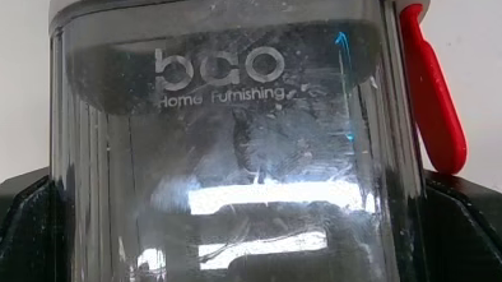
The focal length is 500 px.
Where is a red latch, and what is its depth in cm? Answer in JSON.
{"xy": [433, 109], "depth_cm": 8.8}
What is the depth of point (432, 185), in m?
0.09
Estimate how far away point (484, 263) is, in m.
0.07
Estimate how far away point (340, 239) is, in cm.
7.6
